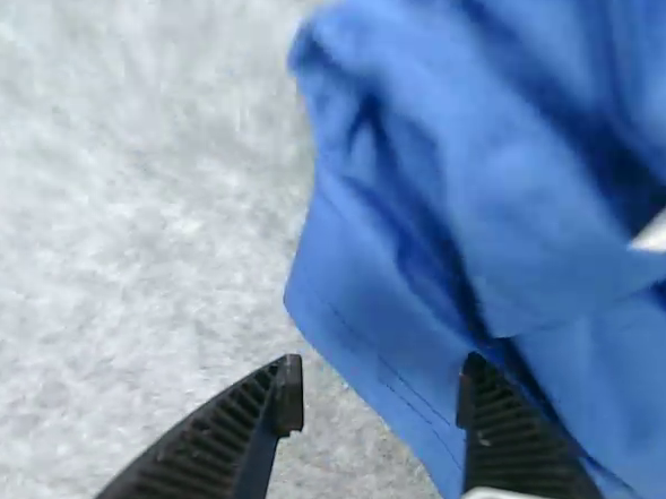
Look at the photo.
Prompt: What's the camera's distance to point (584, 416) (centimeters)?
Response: About 11.8 centimeters

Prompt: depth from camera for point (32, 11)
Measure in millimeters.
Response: About 120 millimeters

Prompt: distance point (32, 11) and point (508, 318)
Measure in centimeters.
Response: About 12.9 centimeters

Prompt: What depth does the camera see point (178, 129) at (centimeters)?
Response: About 13.0 centimeters

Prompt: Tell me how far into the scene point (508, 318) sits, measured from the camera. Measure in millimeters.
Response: About 111 millimeters

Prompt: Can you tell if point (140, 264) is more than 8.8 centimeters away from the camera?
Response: Yep

